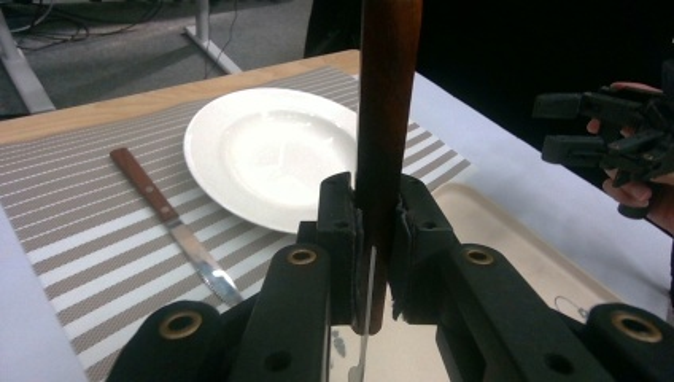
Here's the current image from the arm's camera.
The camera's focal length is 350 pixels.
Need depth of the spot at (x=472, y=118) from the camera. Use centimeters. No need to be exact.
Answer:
The camera is 57 centimeters from the spot at (x=472, y=118).
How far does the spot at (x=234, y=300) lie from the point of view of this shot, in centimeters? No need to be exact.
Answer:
That's 26 centimeters.
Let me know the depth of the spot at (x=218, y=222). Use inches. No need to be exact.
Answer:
Depth: 12 inches.
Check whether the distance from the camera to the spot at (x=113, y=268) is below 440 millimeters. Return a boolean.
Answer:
True
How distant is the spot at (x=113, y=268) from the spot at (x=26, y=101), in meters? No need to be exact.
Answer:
My estimate is 1.34 meters.
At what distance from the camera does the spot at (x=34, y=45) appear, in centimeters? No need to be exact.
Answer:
About 142 centimeters from the camera.
